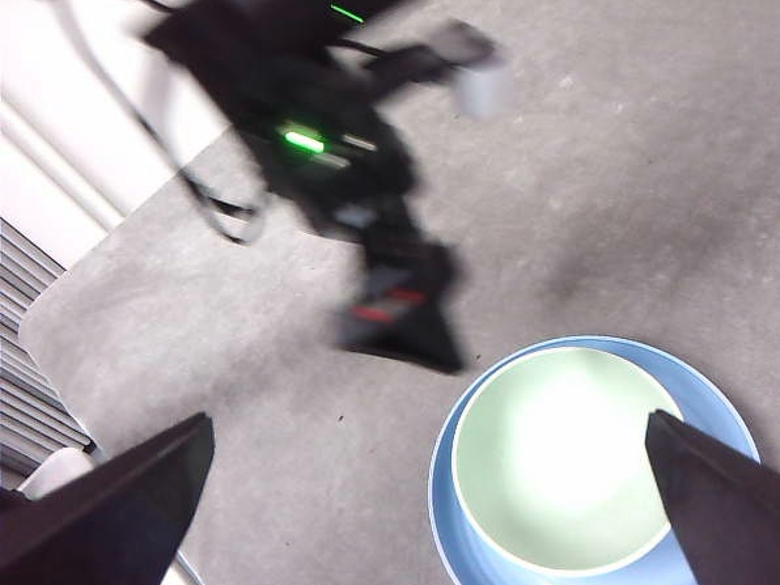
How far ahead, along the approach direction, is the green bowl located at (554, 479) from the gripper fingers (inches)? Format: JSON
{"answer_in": 8.0}
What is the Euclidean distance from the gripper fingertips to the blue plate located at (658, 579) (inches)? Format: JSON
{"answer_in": 11.2}
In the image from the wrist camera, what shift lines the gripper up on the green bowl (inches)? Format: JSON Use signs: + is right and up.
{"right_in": 3.1, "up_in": -7.0}
